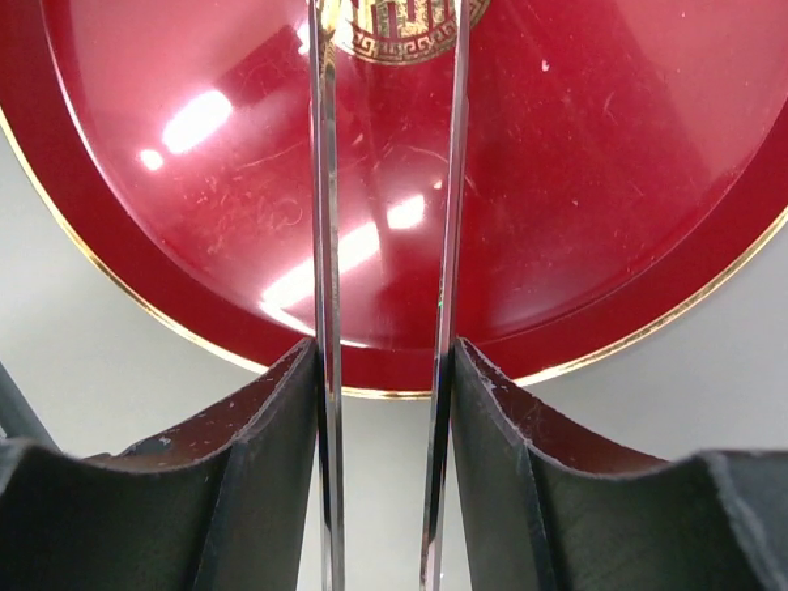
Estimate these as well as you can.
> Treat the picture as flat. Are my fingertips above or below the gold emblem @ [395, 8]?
below
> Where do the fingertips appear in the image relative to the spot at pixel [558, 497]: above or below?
above
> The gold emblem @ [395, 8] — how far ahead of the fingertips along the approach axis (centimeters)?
11.0 centimeters
